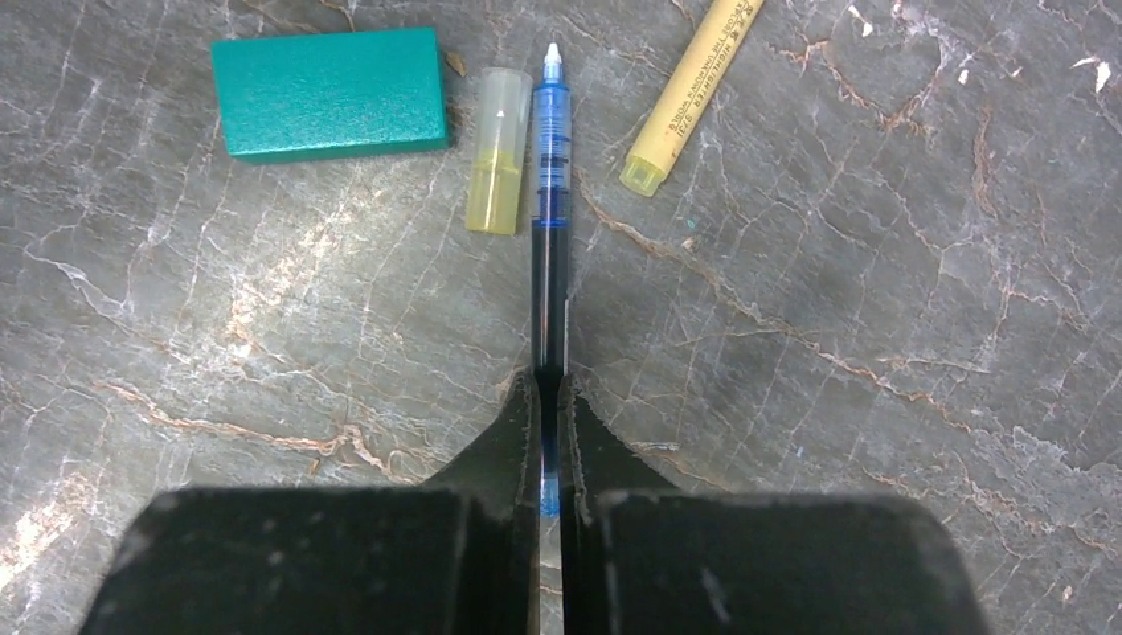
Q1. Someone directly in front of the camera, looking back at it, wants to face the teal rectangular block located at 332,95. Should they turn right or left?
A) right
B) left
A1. A)

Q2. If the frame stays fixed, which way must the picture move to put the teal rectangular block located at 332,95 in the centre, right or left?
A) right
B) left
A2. A)

